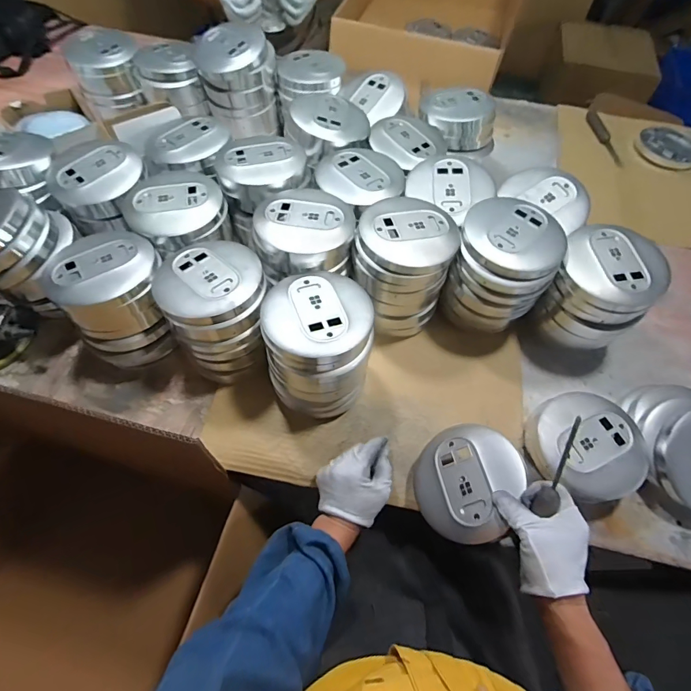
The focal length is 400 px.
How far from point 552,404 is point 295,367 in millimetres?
352

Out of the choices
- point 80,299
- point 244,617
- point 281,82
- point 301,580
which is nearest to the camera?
point 244,617

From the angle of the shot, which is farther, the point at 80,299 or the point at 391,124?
the point at 391,124

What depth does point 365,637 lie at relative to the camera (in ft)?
1.422

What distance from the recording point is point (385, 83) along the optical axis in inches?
29.29

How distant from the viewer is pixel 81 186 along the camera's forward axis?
59.3 cm

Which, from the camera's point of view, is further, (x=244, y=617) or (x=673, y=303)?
(x=673, y=303)

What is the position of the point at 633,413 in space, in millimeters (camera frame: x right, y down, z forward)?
(400, 95, 558)

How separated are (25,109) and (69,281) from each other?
52.5cm

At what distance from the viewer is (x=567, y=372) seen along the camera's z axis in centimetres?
62.5

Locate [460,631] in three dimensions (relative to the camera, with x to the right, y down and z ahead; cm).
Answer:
(13.8, 34.4, 48.3)

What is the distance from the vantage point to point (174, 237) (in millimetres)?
571

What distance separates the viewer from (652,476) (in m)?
0.519

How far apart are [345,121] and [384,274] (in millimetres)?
300

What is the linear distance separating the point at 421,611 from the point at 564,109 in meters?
1.092

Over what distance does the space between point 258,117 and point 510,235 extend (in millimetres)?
602

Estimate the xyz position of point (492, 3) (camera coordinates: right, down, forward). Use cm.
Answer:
(44.2, -102.6, 120.4)

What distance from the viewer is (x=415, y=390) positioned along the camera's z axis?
0.616m

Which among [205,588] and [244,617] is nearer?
[244,617]

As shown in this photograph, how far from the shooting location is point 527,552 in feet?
1.288

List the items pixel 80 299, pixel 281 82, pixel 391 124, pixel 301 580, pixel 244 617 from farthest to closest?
pixel 281 82
pixel 391 124
pixel 80 299
pixel 301 580
pixel 244 617

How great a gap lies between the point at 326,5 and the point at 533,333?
3.921 feet

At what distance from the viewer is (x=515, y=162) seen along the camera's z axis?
873mm
